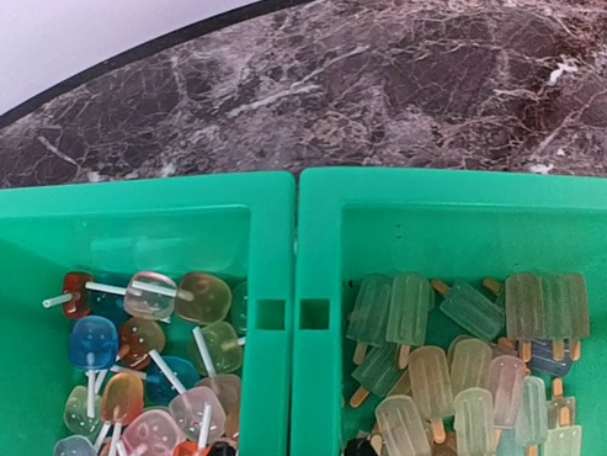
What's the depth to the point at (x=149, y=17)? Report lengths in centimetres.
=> 23.6 centimetres from the camera.
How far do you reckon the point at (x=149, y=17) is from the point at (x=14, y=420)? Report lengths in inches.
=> Estimated: 9.3 inches.
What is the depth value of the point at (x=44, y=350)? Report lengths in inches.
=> It's about 5.7 inches away.
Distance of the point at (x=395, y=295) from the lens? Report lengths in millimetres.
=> Maybe 148 millimetres.
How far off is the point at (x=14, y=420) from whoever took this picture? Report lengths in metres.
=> It's 0.120 metres away.
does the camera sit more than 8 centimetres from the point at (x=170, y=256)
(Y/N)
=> Y
